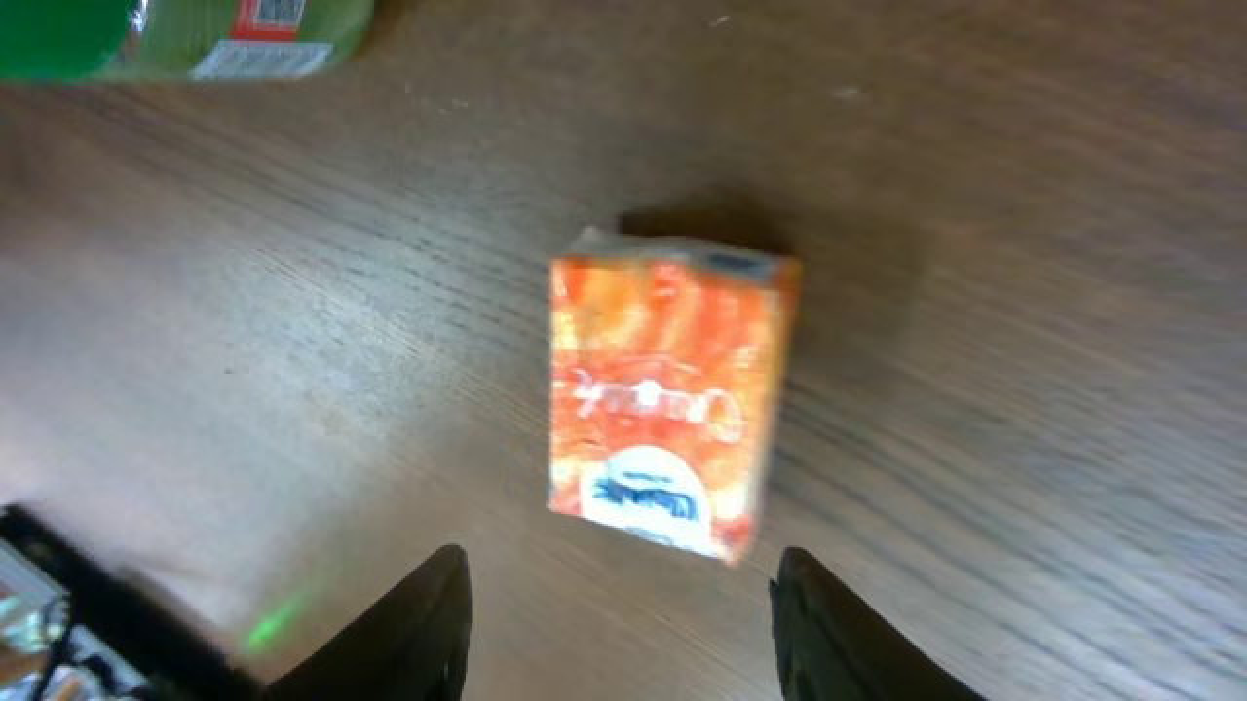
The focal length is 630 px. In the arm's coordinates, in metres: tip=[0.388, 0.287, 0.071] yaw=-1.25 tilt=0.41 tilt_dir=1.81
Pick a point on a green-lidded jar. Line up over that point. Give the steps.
Green-lidded jar: pixel (71, 39)
Where the gripper would land: (713, 424)
Offset right in the picture ≈ -0.109 m
Offset up in the picture ≈ 0.076 m
Picture right, in the arm's axes = (cos(yaw), sin(yaw)) = (cos(-1.25), sin(-1.25)) = (0.315, -0.949)
Picture up, in the arm's axes = (-sin(yaw), cos(yaw)) = (0.949, 0.315)
Move = offset right * picture right + offset up * picture up = -0.109 * (0.315, -0.949) + 0.076 * (0.949, 0.315) = (0.038, 0.127) m
Goal = tip + move = (0.388, 0.287) + (0.038, 0.127) = (0.426, 0.414) m
Length of the move = sqrt(0.038^2 + 0.127^2) = 0.133 m
Lined up before the move (within 0.02 m)? 0.133 >= 0.02, so no
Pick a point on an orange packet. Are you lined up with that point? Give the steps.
Orange packet: pixel (673, 308)
Where the gripper would land: (713, 424)
Offset right in the picture ≈ -0.010 m
Offset up in the picture ≈ 0.026 m
Picture right, in the arm's axes = (cos(yaw), sin(yaw)) = (cos(-1.25), sin(-1.25)) = (0.315, -0.949)
Picture up, in the arm's axes = (-sin(yaw), cos(yaw)) = (0.949, 0.315)
Move = offset right * picture right + offset up * picture up = -0.010 * (0.315, -0.949) + 0.026 * (0.949, 0.315) = (0.022, 0.018) m
Goal = tip + move = (0.388, 0.287) + (0.022, 0.018) = (0.410, 0.305) m
Length of the move = sqrt(0.022^2 + 0.018^2) = 0.028 m
Lined up (within 0.02 m)? 0.028 >= 0.02, so no
